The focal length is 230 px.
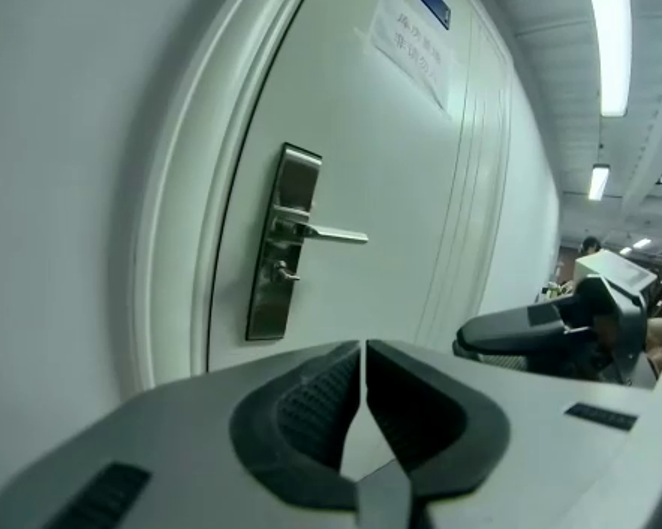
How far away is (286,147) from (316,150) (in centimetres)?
5.5

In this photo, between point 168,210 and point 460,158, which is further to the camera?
point 460,158

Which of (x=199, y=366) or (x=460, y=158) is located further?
(x=460, y=158)

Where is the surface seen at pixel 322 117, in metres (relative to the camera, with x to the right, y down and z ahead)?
(-0.020, -0.249, 0.339)

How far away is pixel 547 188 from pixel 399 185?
2.187 meters

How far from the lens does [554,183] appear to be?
69.97 inches

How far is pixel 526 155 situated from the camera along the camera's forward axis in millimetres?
971

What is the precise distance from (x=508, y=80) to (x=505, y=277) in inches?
41.85

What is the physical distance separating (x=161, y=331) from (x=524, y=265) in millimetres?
1965

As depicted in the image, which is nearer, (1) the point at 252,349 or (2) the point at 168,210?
(2) the point at 168,210

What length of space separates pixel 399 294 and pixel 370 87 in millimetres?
482

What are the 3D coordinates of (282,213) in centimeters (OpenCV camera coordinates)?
(-7.6, -7.7, 34.3)

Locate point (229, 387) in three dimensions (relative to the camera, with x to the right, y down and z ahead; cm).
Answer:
(-3.5, 4.2, 7.2)

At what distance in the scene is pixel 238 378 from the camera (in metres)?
0.078

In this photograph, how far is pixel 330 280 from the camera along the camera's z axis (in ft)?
1.436

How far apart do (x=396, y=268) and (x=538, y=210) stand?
1.762m

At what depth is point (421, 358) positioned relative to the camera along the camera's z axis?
8.6 centimetres

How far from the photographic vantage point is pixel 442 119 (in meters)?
0.492

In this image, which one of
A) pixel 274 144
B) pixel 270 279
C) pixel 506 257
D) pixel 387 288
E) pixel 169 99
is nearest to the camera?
pixel 169 99

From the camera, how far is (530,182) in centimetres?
109.5

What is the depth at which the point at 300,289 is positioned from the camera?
1.341 feet

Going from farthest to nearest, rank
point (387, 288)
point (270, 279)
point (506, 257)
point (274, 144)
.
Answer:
point (506, 257), point (387, 288), point (270, 279), point (274, 144)

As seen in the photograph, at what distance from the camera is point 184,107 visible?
22.1 centimetres
